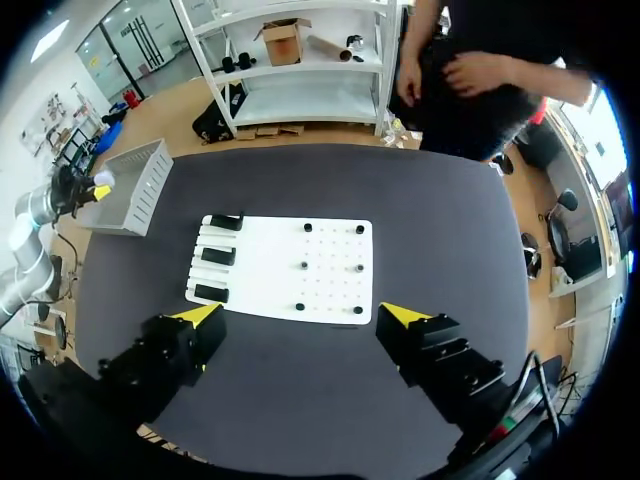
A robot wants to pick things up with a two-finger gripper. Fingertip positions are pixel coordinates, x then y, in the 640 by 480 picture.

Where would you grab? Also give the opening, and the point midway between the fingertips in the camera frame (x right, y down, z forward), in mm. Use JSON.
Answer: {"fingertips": [[220, 271], [225, 246]], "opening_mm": 42, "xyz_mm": [-135, 42, 320]}

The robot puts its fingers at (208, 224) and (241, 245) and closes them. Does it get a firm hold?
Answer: No

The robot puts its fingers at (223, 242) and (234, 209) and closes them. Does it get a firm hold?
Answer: Yes

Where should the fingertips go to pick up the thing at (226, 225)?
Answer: [[228, 236], [233, 214]]

